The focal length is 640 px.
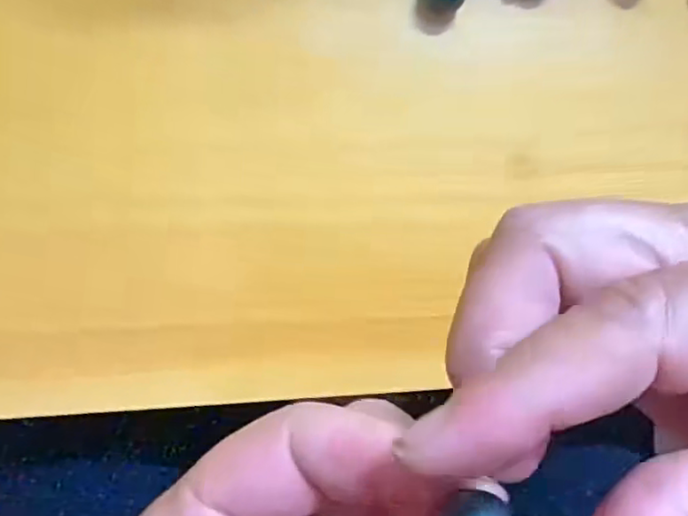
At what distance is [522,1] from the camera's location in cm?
24.7

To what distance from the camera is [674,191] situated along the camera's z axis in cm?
30.4

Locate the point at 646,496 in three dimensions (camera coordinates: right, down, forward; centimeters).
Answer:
(5.3, 4.1, 10.3)

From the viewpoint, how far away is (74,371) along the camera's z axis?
28.1 cm

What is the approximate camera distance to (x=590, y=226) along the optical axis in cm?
11.9

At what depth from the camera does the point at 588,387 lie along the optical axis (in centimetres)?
9.6

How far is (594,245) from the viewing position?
11.8cm

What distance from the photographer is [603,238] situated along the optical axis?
0.388 feet

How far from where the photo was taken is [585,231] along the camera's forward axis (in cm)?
11.9

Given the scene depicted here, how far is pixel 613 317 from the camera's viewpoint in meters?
0.098

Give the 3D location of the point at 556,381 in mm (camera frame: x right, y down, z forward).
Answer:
(34, 20, 96)
